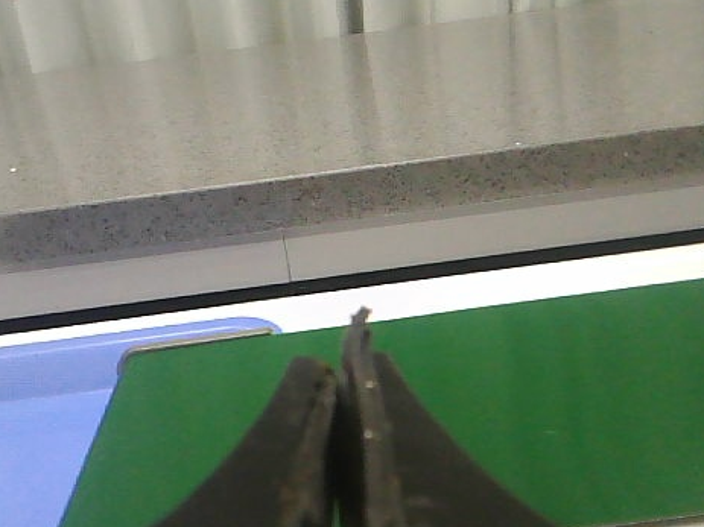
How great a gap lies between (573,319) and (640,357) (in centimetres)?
4.0

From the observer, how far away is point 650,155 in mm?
539

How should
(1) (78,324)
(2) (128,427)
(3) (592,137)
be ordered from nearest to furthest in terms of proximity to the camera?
(2) (128,427) → (3) (592,137) → (1) (78,324)

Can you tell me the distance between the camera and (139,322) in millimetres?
554

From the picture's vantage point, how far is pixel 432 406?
31.9 cm

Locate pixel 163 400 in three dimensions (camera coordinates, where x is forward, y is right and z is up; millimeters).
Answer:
(348, -87, -63)

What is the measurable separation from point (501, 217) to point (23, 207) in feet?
1.136

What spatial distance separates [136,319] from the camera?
563 mm

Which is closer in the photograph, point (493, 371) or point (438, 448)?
point (438, 448)

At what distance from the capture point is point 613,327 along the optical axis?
35.6 cm

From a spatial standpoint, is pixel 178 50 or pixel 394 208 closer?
pixel 394 208

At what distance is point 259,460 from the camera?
0.265 feet

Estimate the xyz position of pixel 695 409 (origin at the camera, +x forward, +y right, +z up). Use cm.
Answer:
(29.9, 13.4, -5.7)

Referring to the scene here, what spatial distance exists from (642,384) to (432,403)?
87 mm

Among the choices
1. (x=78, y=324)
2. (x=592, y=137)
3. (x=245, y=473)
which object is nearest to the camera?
(x=245, y=473)

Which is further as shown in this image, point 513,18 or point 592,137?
point 513,18

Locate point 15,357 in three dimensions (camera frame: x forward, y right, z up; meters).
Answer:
(0.467, -0.210, -0.059)

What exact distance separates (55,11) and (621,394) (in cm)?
89.2

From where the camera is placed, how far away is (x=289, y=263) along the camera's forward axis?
562 mm

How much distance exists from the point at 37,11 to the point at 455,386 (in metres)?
0.855

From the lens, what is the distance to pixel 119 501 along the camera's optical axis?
0.967 ft

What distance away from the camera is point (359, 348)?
11.0 centimetres

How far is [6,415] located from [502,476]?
32.3 centimetres
